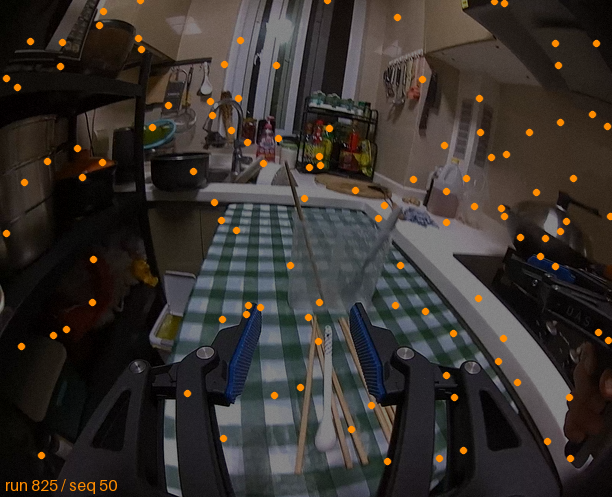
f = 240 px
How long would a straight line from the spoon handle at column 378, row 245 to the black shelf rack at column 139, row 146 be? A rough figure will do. 30 inches
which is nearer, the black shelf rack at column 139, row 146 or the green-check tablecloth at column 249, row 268 the green-check tablecloth
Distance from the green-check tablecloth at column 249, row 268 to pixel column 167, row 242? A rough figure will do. 21 inches
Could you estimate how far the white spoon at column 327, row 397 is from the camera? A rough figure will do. 9 inches
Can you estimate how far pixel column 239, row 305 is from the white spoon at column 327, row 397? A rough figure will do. 8 inches
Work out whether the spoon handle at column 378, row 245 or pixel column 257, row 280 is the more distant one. pixel column 257, row 280
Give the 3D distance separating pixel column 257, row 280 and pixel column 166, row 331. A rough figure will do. 25 inches
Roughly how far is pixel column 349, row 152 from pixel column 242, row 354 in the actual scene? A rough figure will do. 48 inches
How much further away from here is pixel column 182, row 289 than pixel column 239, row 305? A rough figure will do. 20 inches
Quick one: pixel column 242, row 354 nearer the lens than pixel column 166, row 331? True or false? true
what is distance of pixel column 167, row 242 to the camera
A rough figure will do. 31 inches
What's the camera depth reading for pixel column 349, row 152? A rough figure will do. 45 inches
